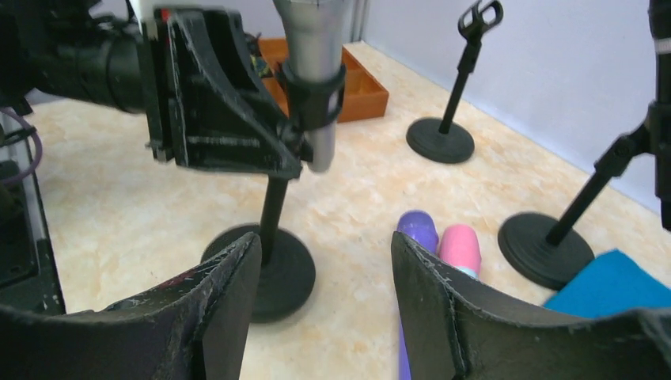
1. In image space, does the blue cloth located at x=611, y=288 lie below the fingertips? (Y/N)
Y.
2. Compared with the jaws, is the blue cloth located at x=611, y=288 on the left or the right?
Right.
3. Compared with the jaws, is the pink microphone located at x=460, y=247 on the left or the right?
Right.
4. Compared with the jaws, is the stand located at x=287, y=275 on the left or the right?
Left.
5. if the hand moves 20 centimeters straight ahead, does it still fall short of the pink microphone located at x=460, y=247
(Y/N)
N.
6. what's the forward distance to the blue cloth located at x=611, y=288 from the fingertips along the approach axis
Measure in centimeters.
About 7.6 centimeters along the axis.
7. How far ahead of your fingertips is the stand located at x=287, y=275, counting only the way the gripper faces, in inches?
2.8 inches or so.
